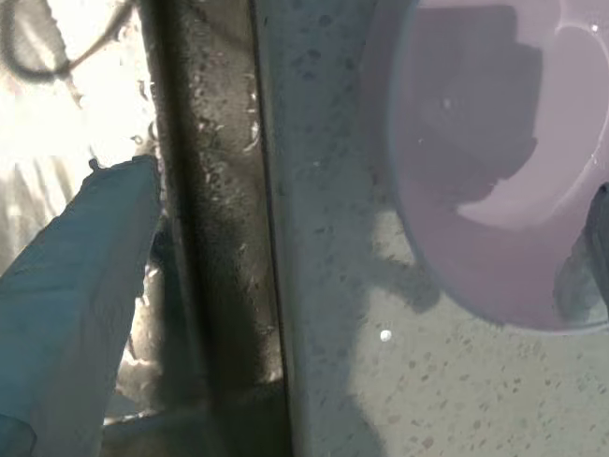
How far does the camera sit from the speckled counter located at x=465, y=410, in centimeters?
22.1
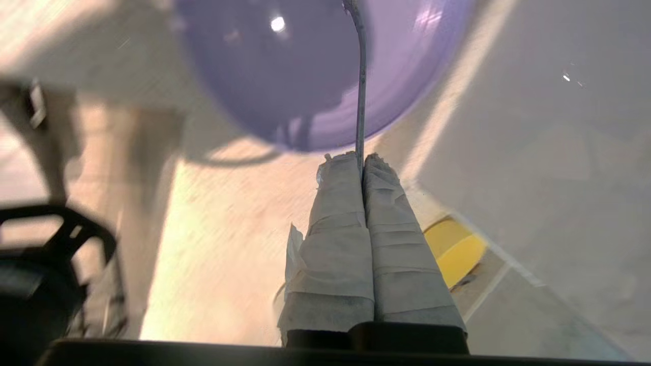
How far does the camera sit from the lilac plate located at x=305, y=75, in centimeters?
23.0
